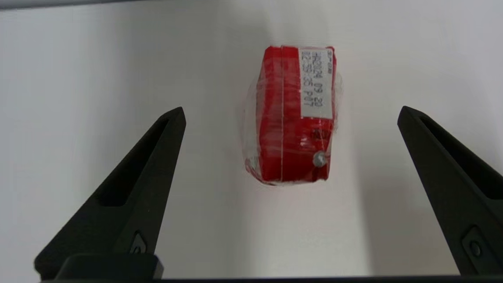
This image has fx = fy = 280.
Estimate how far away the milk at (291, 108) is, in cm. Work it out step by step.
Physical size ~ 4.8 cm
Opposite edges: (279, 184), (301, 47)
Apparent size = sqrt((301 - 279)**2 + (184 - 47)**2) = 139 px
Distance from the camera = focal length * physical size / apparent size = 280 * 4.8 / 139 = 9.7 cm
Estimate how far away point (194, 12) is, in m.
0.20
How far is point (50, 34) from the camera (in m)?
0.18
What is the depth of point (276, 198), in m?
0.18
